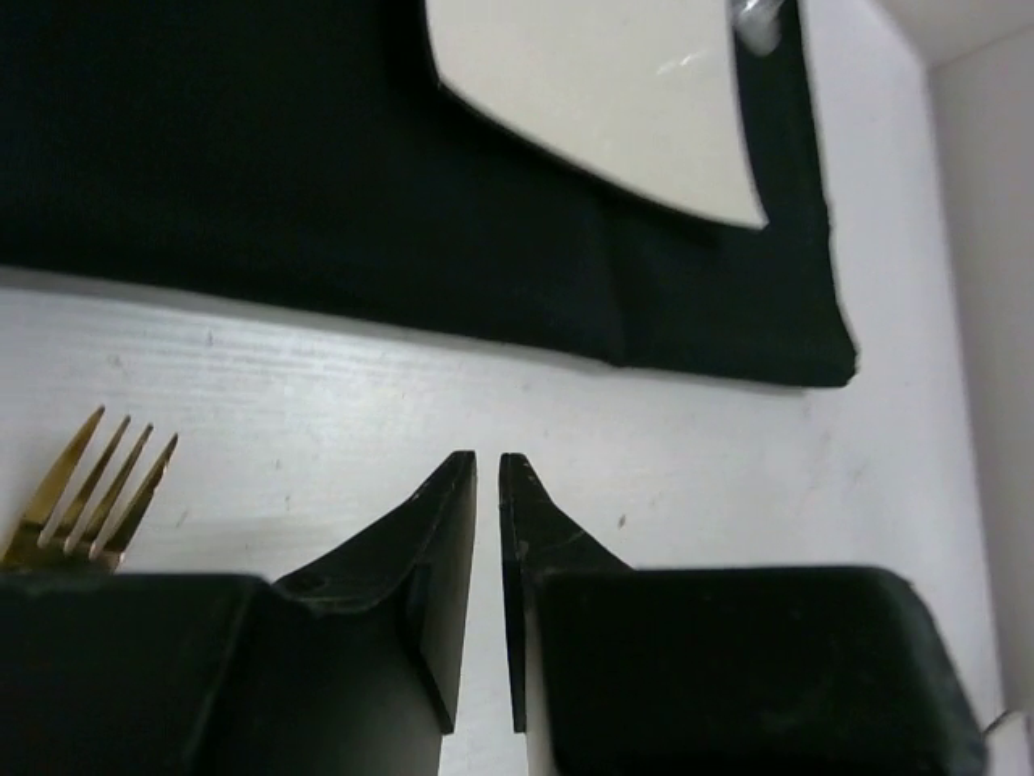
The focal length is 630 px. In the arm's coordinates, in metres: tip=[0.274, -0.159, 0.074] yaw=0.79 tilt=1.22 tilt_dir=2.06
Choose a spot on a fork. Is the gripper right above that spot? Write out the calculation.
Fork: at (89, 485)
Spot straight below the gripper: (360, 485)
Error right in the picture: about -0.074 m
Error up in the picture: about -0.003 m
Picture right, in the arm's axes = (cos(yaw), sin(yaw)) = (cos(0.79), sin(0.79)) = (0.704, 0.710)
Picture up, in the arm's axes = (-sin(yaw), cos(yaw)) = (-0.710, 0.704)
Move = error right * picture right + error up * picture up = -0.074 * (0.704, 0.710) + (-0.003) * (-0.710, 0.704) = (-0.050, -0.055) m
New position = tip + move = (0.274, -0.159) + (-0.050, -0.055) = (0.224, -0.214) m
Length of the move = sqrt((-0.050)^2 + (-0.055)^2) = 0.074 m
Lined up (within 0.02 m)? 0.074 >= 0.02, so no
